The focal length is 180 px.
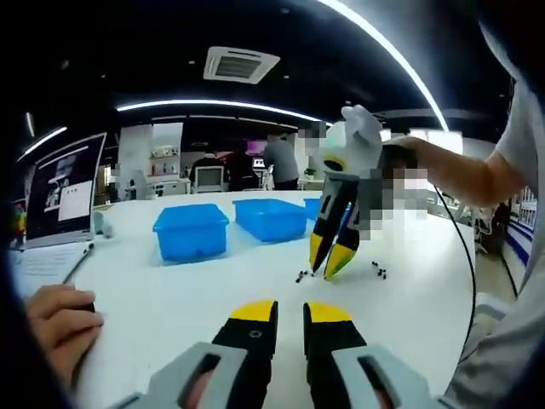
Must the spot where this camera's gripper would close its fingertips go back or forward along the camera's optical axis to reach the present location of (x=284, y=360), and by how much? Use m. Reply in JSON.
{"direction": "back", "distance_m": 0.022}

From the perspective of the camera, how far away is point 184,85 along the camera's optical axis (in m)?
2.115

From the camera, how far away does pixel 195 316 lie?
13.5 centimetres

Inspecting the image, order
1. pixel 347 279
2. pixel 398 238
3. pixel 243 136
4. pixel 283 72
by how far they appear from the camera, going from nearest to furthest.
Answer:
pixel 347 279, pixel 398 238, pixel 283 72, pixel 243 136

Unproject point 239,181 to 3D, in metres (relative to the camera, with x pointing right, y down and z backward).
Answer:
(-0.624, -0.551, -2.395)

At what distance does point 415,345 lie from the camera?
9.7 centimetres

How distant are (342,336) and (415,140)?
253 mm

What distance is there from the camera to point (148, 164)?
2.891 m

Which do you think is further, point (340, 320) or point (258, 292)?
point (258, 292)

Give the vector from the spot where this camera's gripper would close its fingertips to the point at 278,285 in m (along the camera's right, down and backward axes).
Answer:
(-0.005, 0.025, -0.077)

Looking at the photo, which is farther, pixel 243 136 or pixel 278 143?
pixel 243 136

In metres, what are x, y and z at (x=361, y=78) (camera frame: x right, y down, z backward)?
(1.253, -2.317, -2.038)

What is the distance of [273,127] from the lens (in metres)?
4.917

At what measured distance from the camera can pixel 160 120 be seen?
10.875ft

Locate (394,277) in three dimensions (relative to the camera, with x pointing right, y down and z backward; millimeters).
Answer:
(157, 80, -212)

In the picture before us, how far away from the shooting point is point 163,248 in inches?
8.60

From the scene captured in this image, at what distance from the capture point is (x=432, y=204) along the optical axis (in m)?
1.565

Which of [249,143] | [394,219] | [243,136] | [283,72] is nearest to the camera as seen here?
[394,219]

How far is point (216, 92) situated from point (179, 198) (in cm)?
309.6

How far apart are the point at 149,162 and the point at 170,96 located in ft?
4.799

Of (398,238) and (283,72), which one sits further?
(283,72)

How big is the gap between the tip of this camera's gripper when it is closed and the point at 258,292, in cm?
7.1

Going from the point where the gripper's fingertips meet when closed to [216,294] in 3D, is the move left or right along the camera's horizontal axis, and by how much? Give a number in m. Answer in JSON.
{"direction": "left", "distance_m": 0.071}

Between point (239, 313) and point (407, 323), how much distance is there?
162 mm

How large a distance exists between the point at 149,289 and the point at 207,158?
2.665m

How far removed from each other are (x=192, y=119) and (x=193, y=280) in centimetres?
518.9

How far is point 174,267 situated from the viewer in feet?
0.688
